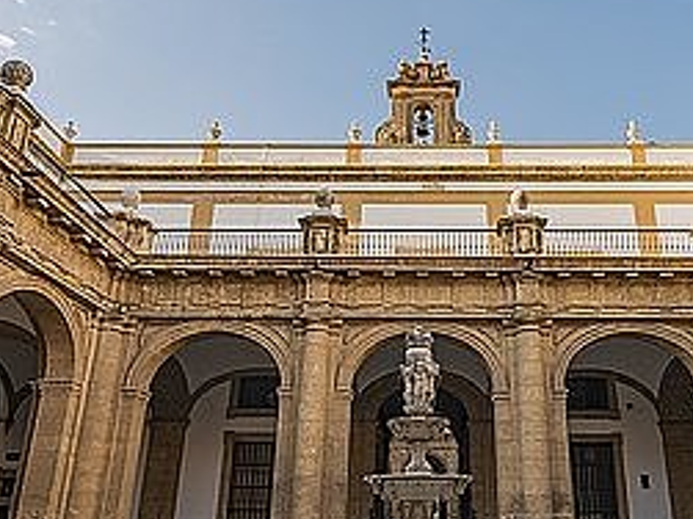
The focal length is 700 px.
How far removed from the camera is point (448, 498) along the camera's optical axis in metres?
7.43

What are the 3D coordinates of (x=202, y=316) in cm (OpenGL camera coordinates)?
(-313, -130, -1632)

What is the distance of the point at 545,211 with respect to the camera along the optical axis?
2079 centimetres

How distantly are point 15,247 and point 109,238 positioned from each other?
3037 millimetres

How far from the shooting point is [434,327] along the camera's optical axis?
1570cm

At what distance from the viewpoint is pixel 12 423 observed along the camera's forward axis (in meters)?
20.1

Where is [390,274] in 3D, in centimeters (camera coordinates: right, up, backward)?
(109, -36, -1595)

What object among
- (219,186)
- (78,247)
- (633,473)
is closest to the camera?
(78,247)

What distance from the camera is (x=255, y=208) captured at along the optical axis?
72.0 feet

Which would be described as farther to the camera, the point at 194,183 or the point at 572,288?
the point at 194,183

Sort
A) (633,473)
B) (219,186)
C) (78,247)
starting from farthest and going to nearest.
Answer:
(219,186) → (633,473) → (78,247)

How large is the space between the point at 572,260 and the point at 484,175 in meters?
6.47

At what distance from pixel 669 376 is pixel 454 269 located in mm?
7447

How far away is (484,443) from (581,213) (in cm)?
747

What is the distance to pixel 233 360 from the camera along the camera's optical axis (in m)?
19.7

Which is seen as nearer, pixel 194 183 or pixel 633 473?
pixel 633 473

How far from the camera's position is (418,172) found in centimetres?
2175

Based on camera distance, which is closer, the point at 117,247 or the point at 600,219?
the point at 117,247

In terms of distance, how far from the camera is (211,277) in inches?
653

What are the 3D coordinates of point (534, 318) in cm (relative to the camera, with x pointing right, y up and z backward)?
(423, -133, -1522)

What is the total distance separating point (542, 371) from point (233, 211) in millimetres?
11087

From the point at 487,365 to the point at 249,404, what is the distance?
26.9 feet

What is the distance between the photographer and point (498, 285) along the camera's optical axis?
15800 millimetres
